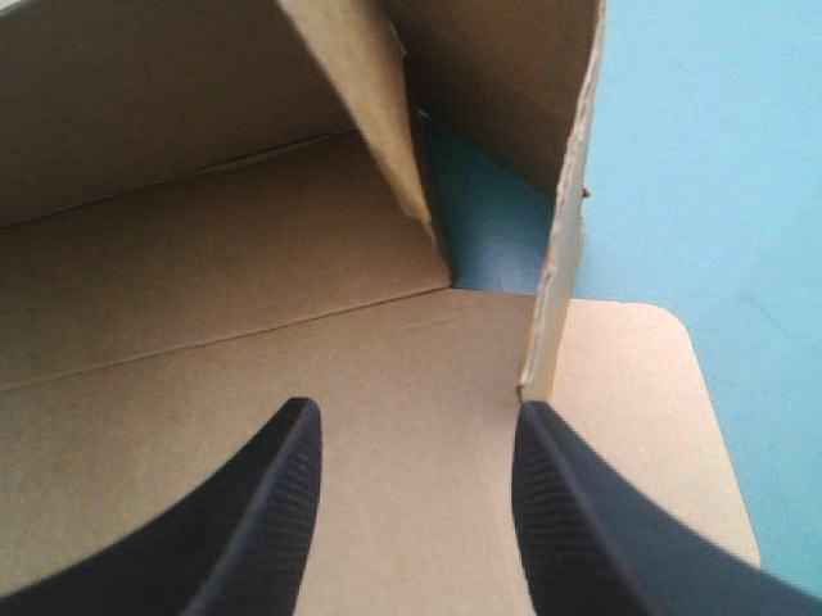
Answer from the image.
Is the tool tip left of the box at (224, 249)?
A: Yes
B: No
B
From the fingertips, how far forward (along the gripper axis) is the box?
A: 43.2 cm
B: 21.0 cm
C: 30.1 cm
B
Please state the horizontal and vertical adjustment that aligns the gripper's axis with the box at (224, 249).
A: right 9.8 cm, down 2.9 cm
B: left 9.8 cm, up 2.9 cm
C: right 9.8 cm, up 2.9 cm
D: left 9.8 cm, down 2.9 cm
D
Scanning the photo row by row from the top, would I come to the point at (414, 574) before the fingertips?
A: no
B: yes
A
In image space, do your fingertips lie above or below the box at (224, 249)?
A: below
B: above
A
